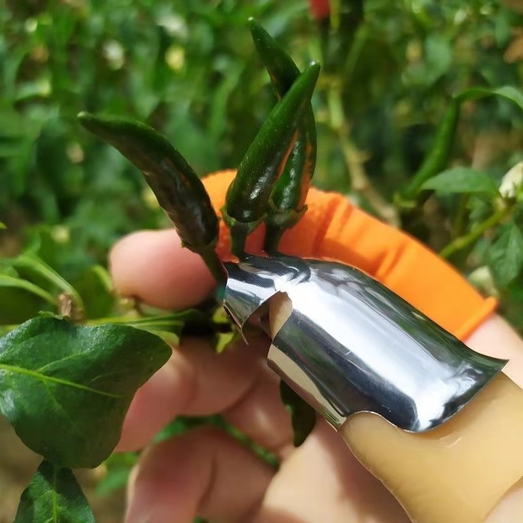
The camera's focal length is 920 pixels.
**Question:** Along the viewing direction, how far away is the pepper plant stem located at (475, 233)? A rough figure will do. Don't use digits.
**Answer:** twenty-seven centimetres

